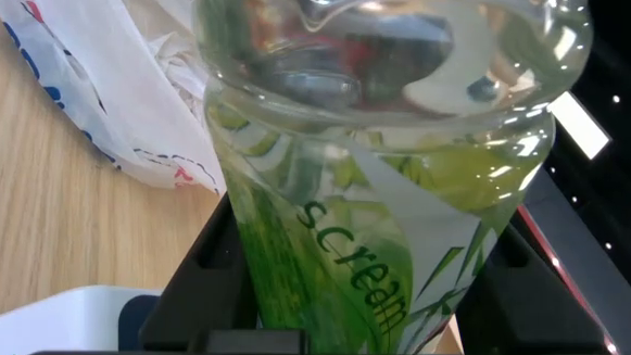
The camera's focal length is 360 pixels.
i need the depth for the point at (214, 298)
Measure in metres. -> 0.072m
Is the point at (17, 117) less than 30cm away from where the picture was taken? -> Yes
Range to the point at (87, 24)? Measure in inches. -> 8.0in
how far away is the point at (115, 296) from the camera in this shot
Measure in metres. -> 0.118m
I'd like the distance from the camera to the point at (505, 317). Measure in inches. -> 2.6in
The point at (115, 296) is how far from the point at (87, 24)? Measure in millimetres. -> 165mm
